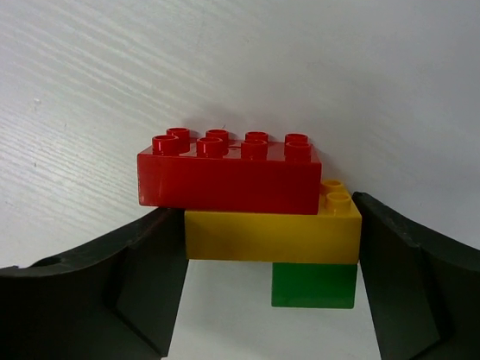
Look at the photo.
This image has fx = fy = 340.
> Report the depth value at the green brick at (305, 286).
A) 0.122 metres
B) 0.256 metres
A
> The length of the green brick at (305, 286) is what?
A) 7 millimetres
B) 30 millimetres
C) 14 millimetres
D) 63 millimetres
B
